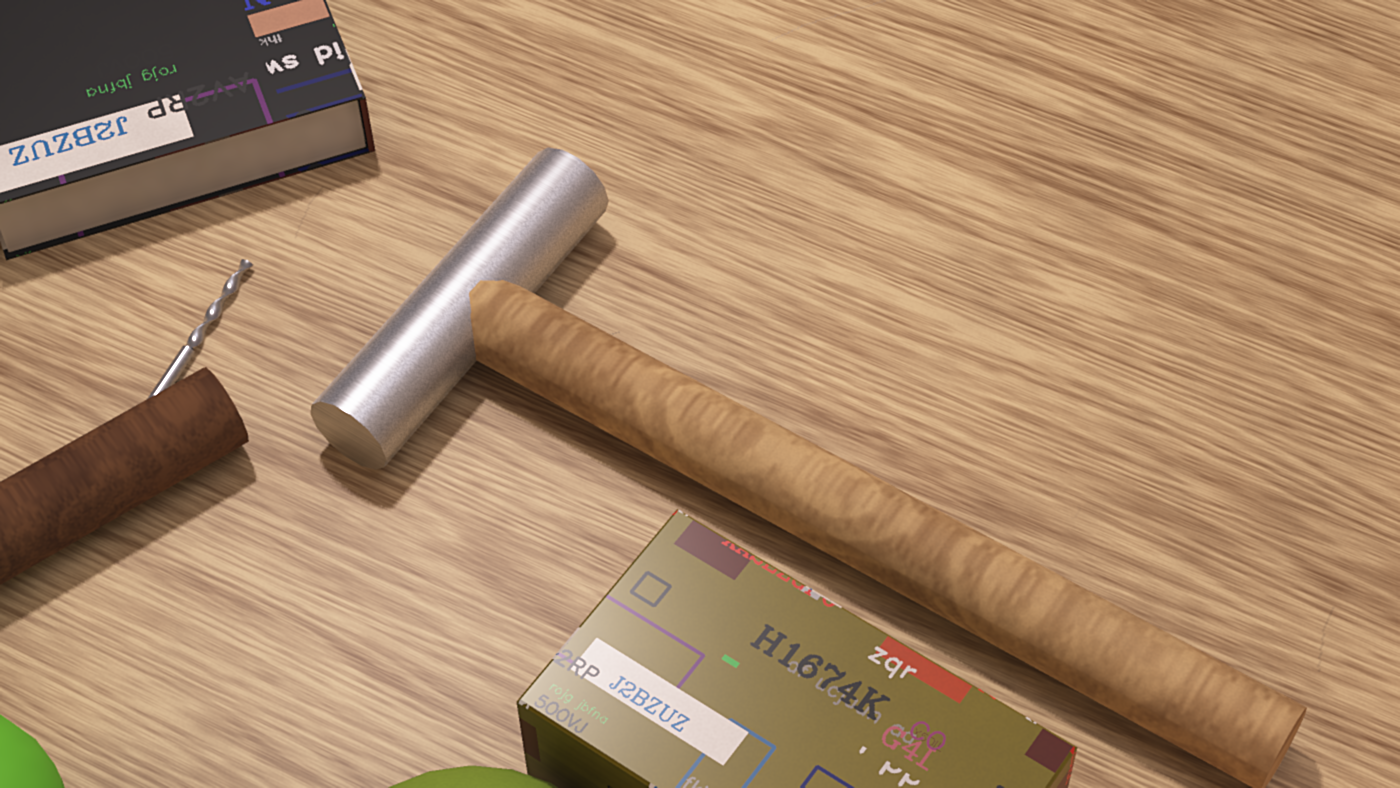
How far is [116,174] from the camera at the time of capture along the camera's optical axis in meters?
0.771

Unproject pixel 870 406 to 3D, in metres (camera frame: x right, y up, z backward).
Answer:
(0.049, -0.004, -0.746)

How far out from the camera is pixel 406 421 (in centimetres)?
72.5

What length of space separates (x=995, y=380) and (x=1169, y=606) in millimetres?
87

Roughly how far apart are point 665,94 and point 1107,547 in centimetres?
20.9

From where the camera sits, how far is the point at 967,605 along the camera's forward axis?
0.686 metres

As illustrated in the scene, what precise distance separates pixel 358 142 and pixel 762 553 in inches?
7.57

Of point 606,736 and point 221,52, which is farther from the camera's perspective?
point 221,52

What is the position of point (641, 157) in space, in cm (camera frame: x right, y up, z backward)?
(-1.8, 7.3, -80.0)

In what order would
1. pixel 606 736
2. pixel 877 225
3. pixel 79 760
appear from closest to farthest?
1. pixel 606 736
2. pixel 79 760
3. pixel 877 225

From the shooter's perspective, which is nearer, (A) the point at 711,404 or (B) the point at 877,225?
(A) the point at 711,404

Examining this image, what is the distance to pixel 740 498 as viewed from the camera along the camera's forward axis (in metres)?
0.712

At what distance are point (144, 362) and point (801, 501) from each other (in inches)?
7.99

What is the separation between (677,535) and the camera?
24.96 inches

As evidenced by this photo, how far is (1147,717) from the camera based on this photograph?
0.671 m

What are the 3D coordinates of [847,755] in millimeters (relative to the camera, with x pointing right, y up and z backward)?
(34, -84, -599)

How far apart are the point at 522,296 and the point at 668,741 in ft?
0.595

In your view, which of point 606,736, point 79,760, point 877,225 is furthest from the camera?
point 877,225

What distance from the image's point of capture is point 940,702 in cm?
60.7

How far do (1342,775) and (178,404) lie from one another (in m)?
0.332

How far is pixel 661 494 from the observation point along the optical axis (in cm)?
73.0

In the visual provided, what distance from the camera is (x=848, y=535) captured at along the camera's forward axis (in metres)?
0.697
